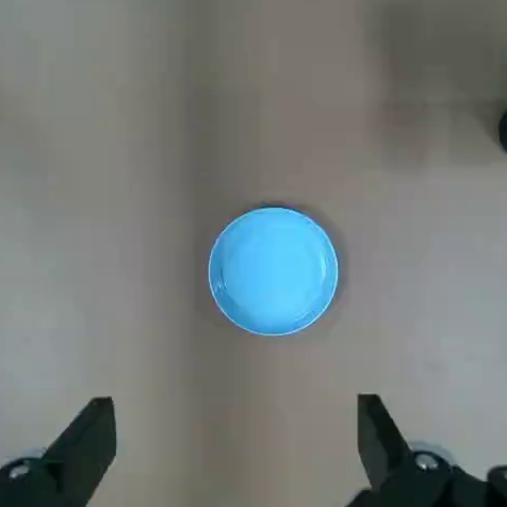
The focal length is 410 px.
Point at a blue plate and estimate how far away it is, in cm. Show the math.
Pixel: (274, 272)
Edge pixels: (209, 271), (337, 271)
Size in the image = 337 - 209 = 128 px
Physical size ≈ 19.7 cm
Distance = focal length · physical size / size in the image = 410 · 19.7 / 128 = 63.1 cm
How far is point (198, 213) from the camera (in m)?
0.65
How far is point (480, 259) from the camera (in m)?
0.65
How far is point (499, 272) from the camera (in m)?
0.65
